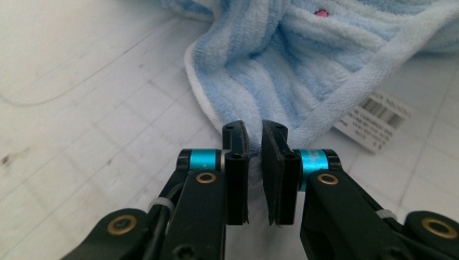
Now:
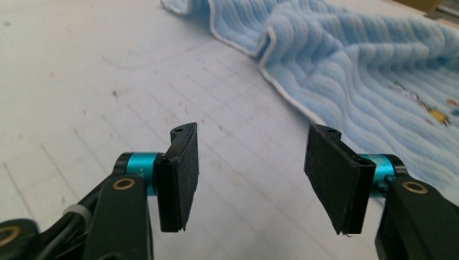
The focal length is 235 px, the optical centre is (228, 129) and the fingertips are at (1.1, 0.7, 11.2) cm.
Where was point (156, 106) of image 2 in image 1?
[70, 175]
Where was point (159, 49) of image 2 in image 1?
[82, 59]
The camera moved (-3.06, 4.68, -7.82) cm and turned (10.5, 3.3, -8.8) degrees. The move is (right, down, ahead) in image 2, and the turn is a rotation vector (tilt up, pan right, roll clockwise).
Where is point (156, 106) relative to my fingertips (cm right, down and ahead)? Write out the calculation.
Match in image 1: (70, 175)
Lens distortion: small
With the camera's turn undone = (70, 175) rotated by (-10.5, -3.3, 8.8) degrees = (32, 196)
Shift in x = 32 - 156 = -124 px
Pixels from centre = 32 - 228 = -196 px
Depth = (focal length * move right - pixels from centre * move ahead) / shift = (235 * (-3.06) - (-196) * (-7.82)) / (-124) = (-719.1 - 1532.72) / (-124) = -2251.82 / (-124) = 18.2 cm
Right of the camera = (x - centre x) * depth / focal length = (156 - 228) * 18.2 / 235 = -5.6 cm
Down from the camera = (y - centre y) * depth / focal length = (106 - 129) * 18.2 / 235 = -1.8 cm
From the fingertips = (right, down, depth) - fingertips = (-5.6, -1.8, 18.2) - (1.1, 0.7, 11.2) = (-6.7, -2.5, 7.0) cm
Would closing now pinch that exact spot? no
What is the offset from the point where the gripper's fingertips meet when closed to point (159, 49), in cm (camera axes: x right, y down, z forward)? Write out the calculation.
Match in image 1: (82, 59)
Lens distortion: small
With the camera's turn undone = (82, 59) rotated by (-10.5, -3.3, 8.8) degrees = (79, 80)
Shift in x = 79 - 159 = -80 px
Pixels from centre = 79 - 228 = -149 px
Depth = (focal length * move right - pixels from centre * move ahead) / shift = (235 * (-3.06) - (-149) * (-7.82)) / (-80) = (-719.1 - 1165.18) / (-80) = -1884.28 / (-80) = 23.6 cm
Right of the camera = (x - centre x) * depth / focal length = (159 - 228) * 23.6 / 235 = -6.9 cm
Down from the camera = (y - centre y) * depth / focal length = (49 - 129) * 23.6 / 235 = -8.0 cm
From the fingertips = (right, down, depth) - fingertips = (-6.9, -8.0, 23.6) - (1.1, 0.7, 11.2) = (-8.0, -8.7, 12.4) cm
Would closing now pinch that exact spot? no
